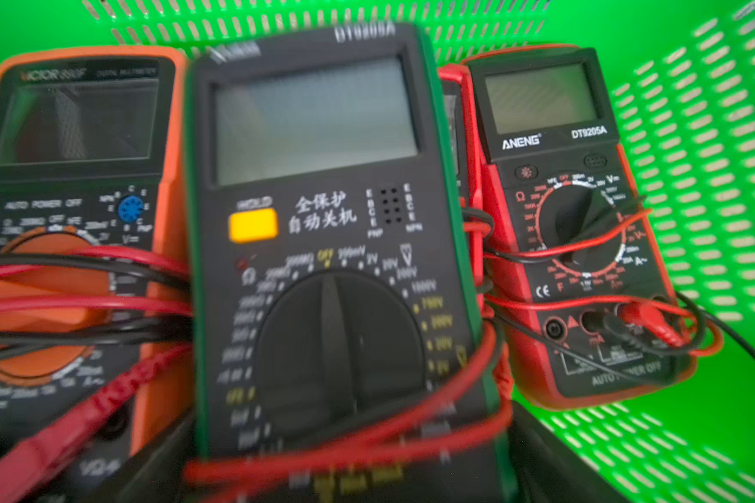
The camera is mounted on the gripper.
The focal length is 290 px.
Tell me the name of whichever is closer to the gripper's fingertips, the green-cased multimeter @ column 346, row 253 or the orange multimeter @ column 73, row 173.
the green-cased multimeter

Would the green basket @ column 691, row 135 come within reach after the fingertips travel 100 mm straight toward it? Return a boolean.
false

